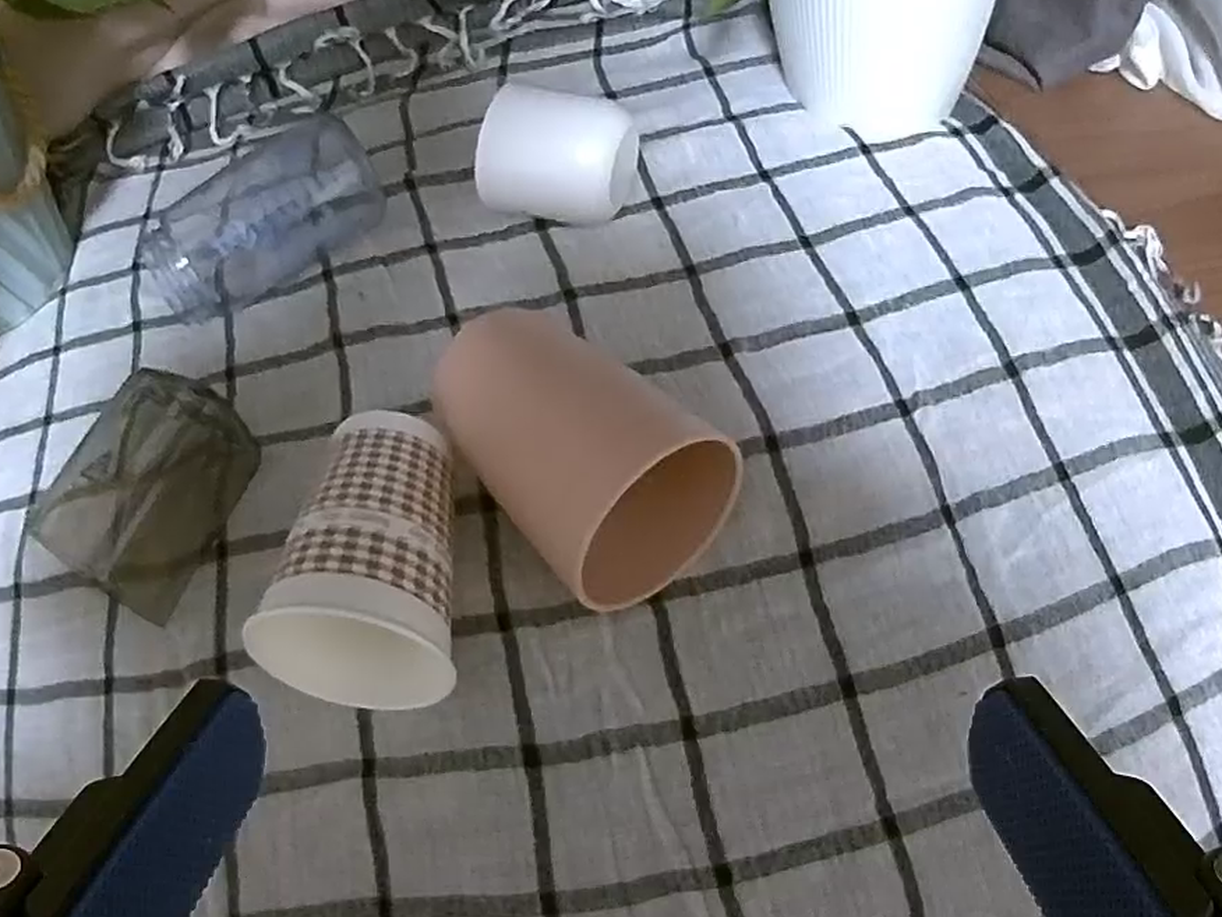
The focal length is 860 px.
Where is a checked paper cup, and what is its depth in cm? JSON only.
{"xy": [366, 549], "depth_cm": 26.9}
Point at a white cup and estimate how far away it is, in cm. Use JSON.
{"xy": [558, 151], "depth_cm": 38.8}
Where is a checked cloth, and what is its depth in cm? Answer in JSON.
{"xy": [740, 737], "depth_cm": 28.2}
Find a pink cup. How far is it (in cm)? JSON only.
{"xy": [586, 476], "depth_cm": 27.0}
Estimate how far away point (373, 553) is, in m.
0.269
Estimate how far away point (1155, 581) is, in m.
0.289
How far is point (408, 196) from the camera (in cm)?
45.7
